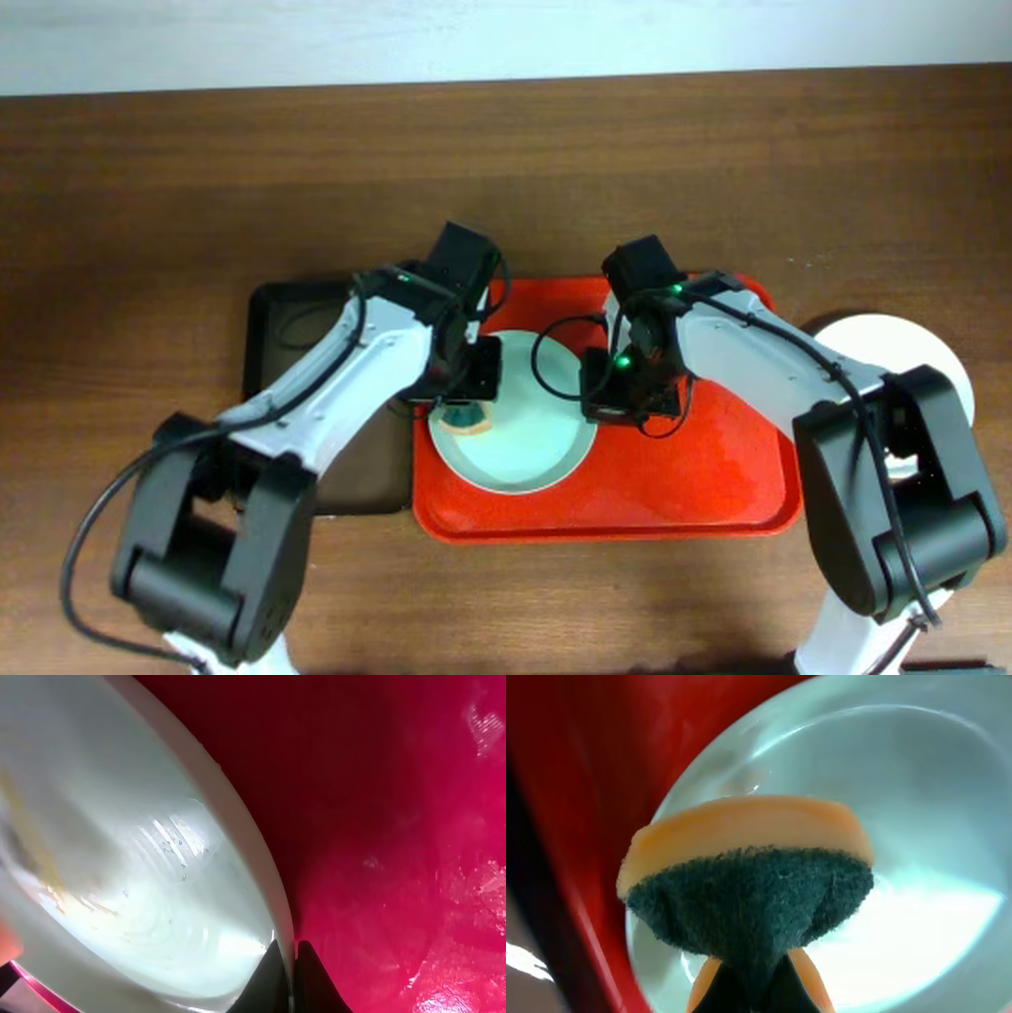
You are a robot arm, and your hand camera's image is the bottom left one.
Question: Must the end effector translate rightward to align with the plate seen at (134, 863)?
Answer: No.

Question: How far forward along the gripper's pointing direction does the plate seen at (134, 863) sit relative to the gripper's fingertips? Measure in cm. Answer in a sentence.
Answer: In the gripper's forward direction, the gap from the tips to the plate seen at (134, 863) measures 3.3 centimeters.

